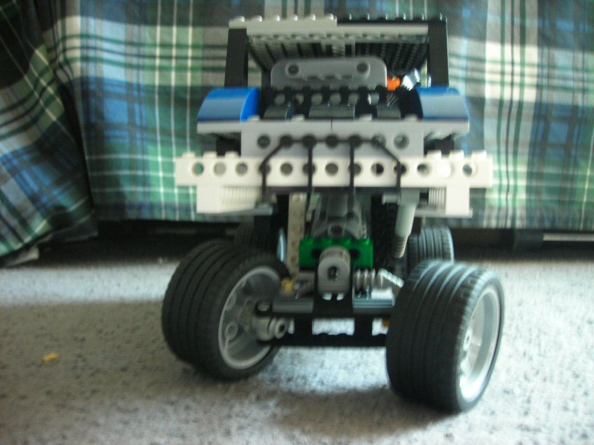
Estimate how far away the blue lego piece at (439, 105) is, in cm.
24.2
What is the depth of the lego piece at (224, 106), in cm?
25.0
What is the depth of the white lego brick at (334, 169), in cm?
23.6
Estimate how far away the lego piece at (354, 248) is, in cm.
28.3
